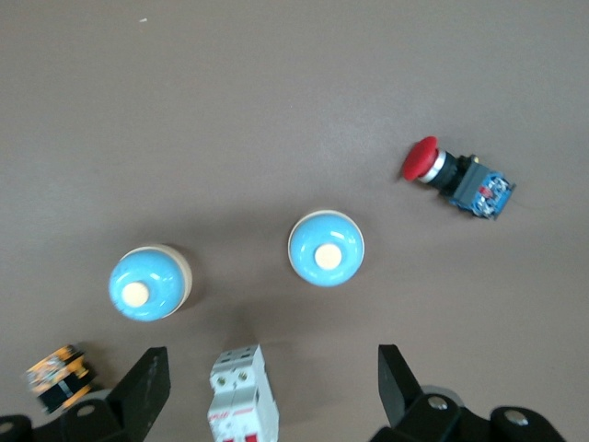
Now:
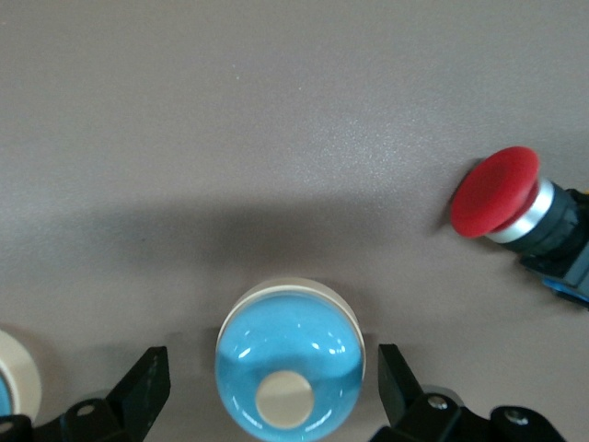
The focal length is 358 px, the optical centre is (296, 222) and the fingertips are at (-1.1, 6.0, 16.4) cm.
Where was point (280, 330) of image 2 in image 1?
[321, 230]
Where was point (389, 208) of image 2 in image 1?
[372, 170]
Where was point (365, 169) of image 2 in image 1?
[359, 150]
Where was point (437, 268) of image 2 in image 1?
[399, 199]
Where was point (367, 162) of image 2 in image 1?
[360, 147]
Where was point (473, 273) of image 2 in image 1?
[417, 201]
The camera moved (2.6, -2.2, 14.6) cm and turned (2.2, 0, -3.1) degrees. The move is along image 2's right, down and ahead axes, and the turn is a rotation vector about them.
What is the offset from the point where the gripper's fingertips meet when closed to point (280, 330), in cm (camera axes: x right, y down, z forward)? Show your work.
Same point in image 1: (321, 230)
Lens distortion: small
Corrected for the turn = (321, 230) rotated by (-2.2, 0, 3.1) degrees = (320, 245)
Disparity in y = 245 - 330 = -85 px
Pixels from centre = 245 - 222 = 23 px
Depth = (focal length · move down - pixels from centre · move ahead) / disparity = (358 · (-2.2) - 23 · 14.6) / (-85) = (-787.6 - 335.8) / (-85) = -1123.4 / (-85) = 13.2 cm
Right of the camera = (x - centre x) · depth / focal length = (280 - 296) · 13.2 / 358 = -0.6 cm
Down from the camera = (y - centre y) · depth / focal length = (330 - 222) · 13.2 / 358 = 4.0 cm
From the fingertips = (right, down, depth) - fingertips = (-0.6, 4.0, 13.2) - (-1.1, 6.0, 16.4) = (0.5, -2.0, -3.2) cm
Between the fingers? no
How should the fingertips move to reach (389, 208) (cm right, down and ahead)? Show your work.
Same point in image 1: (372, 170)
Lens distortion: small
Corrected for the turn = (372, 170) rotated by (-2.2, 0, 3.1) degrees = (374, 188)
Disparity in y = 188 - 208 = -20 px
Pixels from centre = 188 - 222 = -34 px
Depth = (focal length · move down - pixels from centre · move ahead) / disparity = (358 · (-2.2) - (-34) · 14.6) / (-20) = (-787.6 - (-496.4)) / (-20) = -291.2 / (-20) = 14.6 cm
Right of the camera = (x - centre x) · depth / focal length = (389 - 296) · 14.6 / 358 = 3.8 cm
Down from the camera = (y - centre y) · depth / focal length = (208 - 222) · 14.6 / 358 = -0.6 cm
From the fingertips = (right, down, depth) - fingertips = (3.8, -0.6, 14.6) - (-1.1, 6.0, 16.4) = (4.9, -6.6, -1.8) cm
Between the fingers? no
